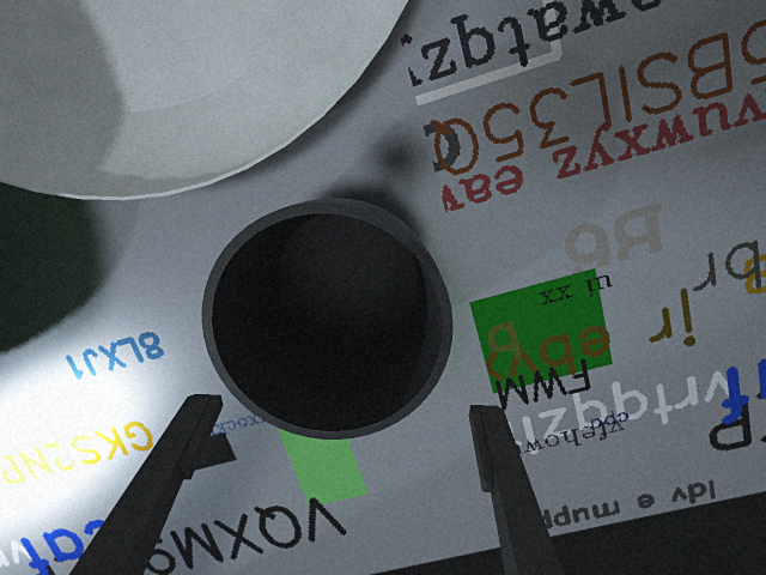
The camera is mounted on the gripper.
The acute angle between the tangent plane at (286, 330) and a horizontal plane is 81°.
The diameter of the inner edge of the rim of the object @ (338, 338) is 2.8in.
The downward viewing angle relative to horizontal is 74°.
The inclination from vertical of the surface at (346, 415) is 1°.
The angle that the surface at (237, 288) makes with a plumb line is 3°.
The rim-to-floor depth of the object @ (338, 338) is 2.3in.
